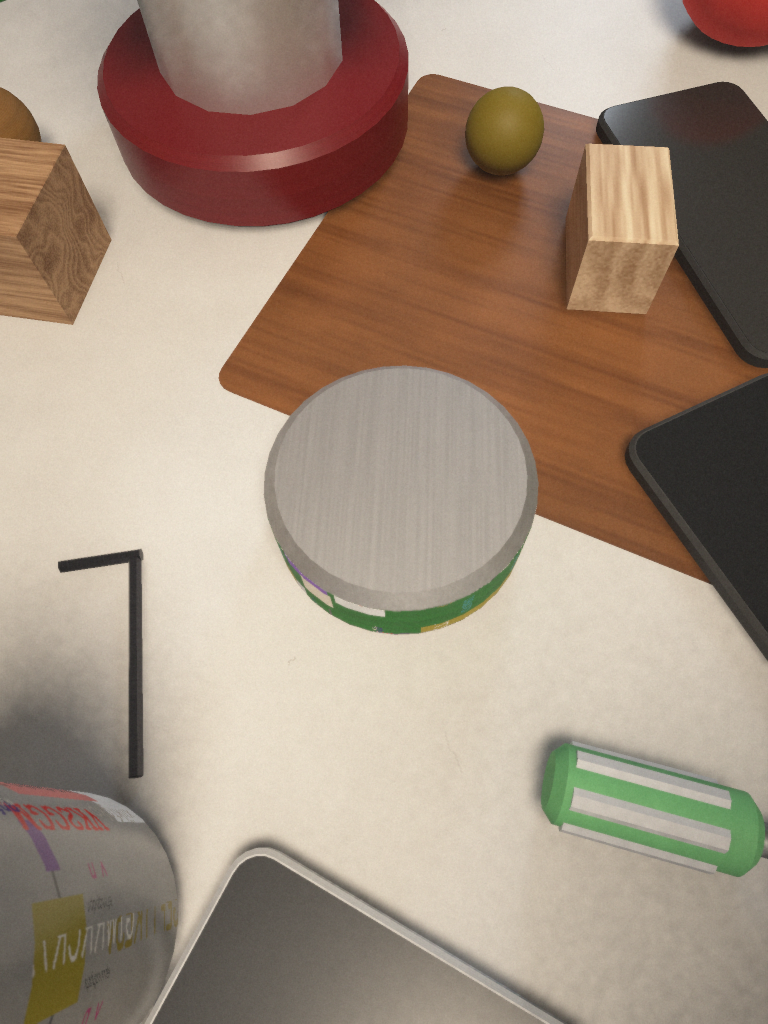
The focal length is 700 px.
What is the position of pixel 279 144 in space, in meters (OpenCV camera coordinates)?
(-0.041, -0.145, 0.275)

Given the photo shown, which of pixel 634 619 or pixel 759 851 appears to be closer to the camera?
pixel 759 851

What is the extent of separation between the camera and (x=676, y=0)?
1.198 ft

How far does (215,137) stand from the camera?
277mm

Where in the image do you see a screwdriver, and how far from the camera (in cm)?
(653, 810), 18.3 cm

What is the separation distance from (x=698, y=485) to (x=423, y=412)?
0.325 ft

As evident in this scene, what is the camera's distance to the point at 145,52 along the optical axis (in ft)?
0.986

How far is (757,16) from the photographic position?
1.031ft

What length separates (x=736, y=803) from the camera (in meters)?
0.185

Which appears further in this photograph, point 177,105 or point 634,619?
point 177,105

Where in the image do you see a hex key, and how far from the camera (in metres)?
(133,644), 0.224 metres

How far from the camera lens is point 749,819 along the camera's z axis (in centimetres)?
18.2

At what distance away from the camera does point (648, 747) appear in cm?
21.1

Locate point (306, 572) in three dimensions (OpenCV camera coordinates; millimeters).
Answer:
(-23, 18, 203)

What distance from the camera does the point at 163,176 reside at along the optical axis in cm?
28.7

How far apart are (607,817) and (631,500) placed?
10.9 cm

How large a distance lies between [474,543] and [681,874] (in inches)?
4.32

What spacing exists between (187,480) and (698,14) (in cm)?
32.4
